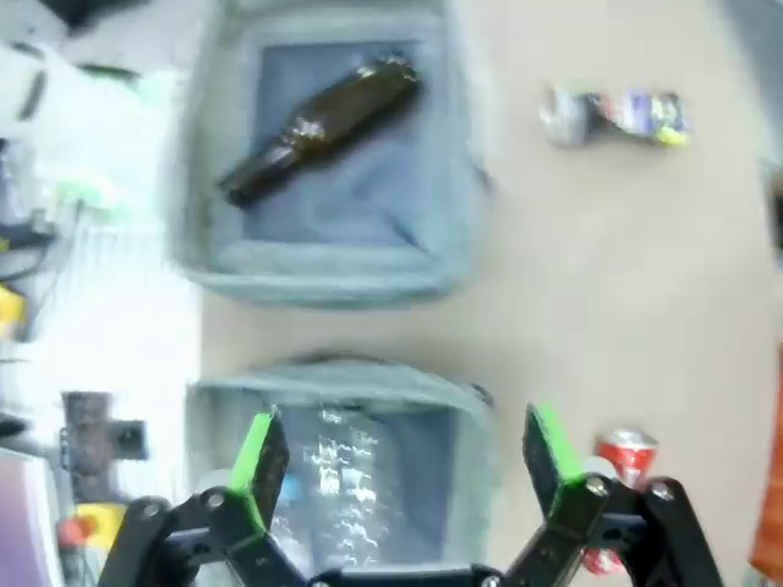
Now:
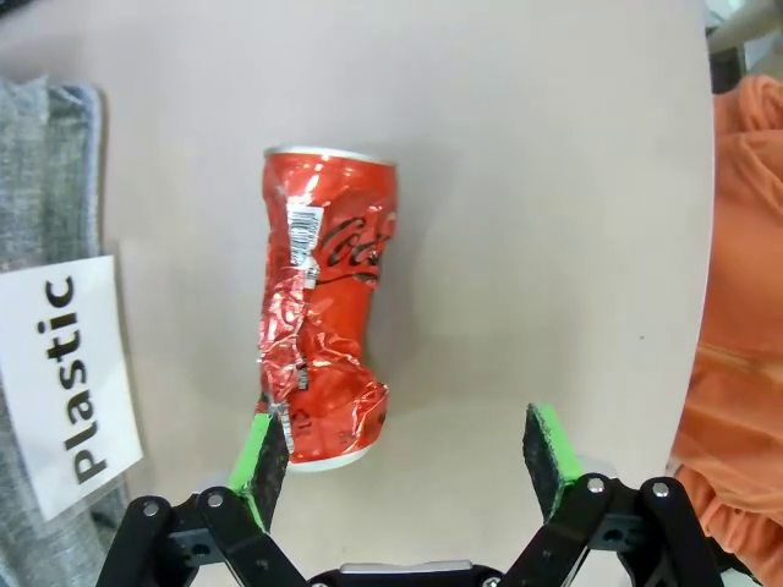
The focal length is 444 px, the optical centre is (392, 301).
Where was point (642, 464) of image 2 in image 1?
[736, 550]
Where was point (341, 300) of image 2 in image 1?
hidden
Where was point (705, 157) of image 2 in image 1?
[770, 386]
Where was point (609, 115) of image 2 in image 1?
[727, 380]
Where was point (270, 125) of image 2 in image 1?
[584, 409]
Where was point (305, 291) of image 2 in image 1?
hidden
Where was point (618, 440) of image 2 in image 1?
[725, 539]
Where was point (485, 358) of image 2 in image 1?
hidden
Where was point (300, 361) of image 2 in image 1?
hidden
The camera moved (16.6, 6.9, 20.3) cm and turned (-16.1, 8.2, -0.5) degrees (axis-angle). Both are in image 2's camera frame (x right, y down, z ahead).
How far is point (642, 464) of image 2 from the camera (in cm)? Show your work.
Same point in image 1: (736, 550)
Lens distortion: too large to triangulate
Depth ~ 22.8 cm
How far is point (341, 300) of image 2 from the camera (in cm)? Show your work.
Same point in image 1: hidden, so can't triangulate
Depth ~ 16.0 cm
